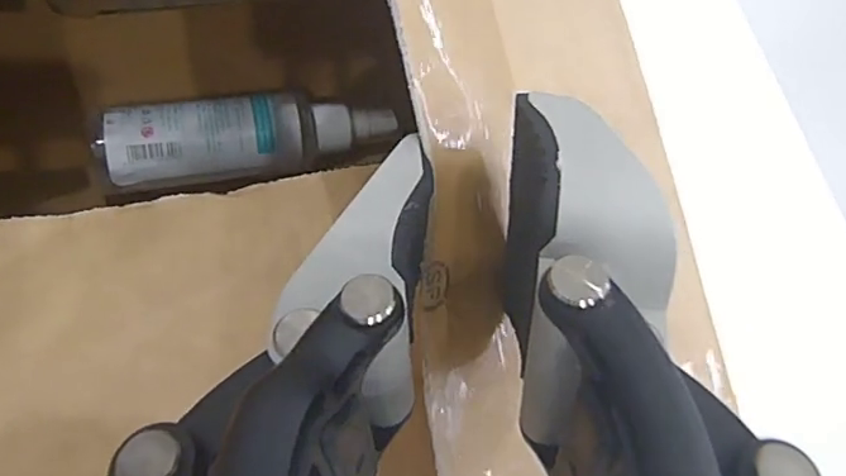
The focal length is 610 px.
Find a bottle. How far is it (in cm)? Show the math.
Position in the image: (269, 134)
Edges: (94, 151), (397, 124)
Apparent span = √((397 − 94)² + (151 − 124)²) = 304 px
True span ≈ 13.5 cm
Distance from the camera = focal length × true span / apparent span = 610 × 13.5 / 304 = 27.1 cm
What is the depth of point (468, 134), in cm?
12.9
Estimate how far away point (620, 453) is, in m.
0.069
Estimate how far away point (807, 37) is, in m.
1.463
